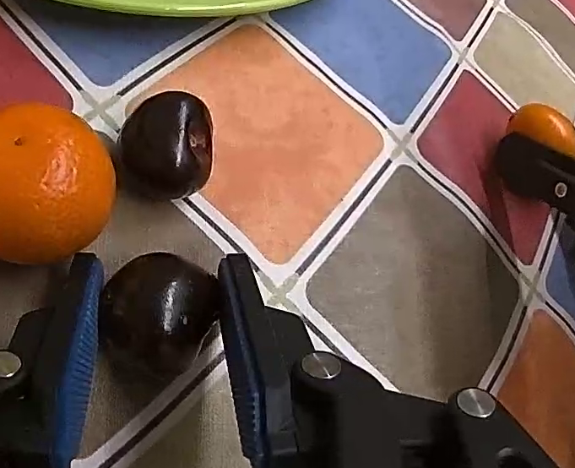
Between the dark plum at (158, 312) and the surface at (352, 56), which is further from where the shot was taken?
=> the surface at (352, 56)
I'd like the distance from the camera to the surface at (275, 13).
=> 0.190m
Estimate the distance that separates the surface at (352, 56) and the dark plum at (158, 312).
=> 0.134m
